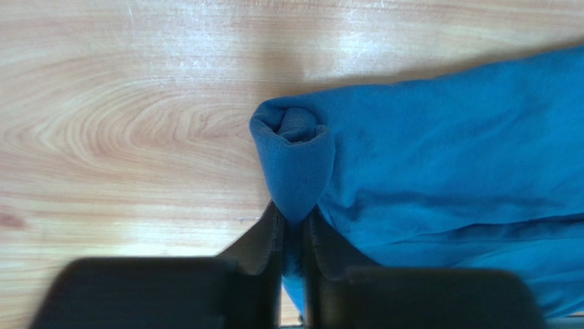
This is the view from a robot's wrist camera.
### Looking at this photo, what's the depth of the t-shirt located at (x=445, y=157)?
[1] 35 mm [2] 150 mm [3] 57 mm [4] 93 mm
[2]

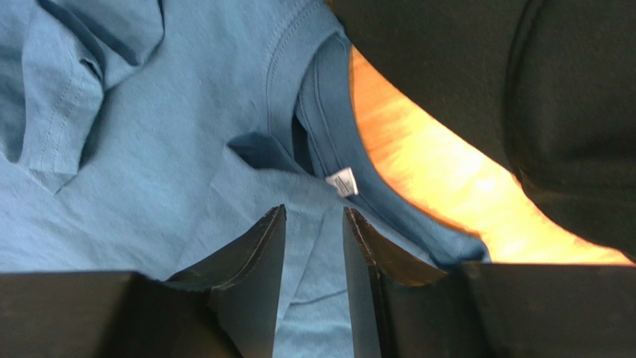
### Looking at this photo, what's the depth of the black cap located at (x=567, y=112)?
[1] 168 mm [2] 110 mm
[2]

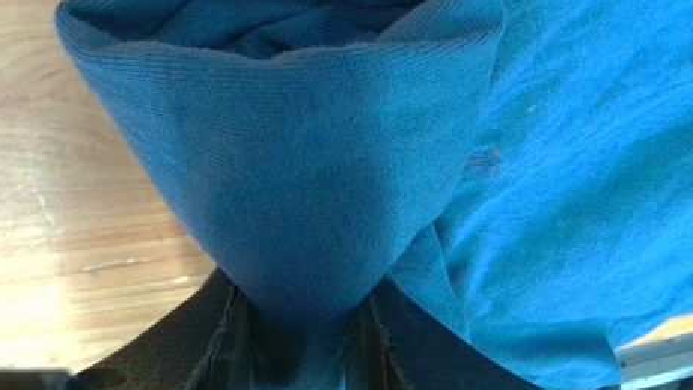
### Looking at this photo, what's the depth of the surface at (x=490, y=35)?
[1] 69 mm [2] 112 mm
[2]

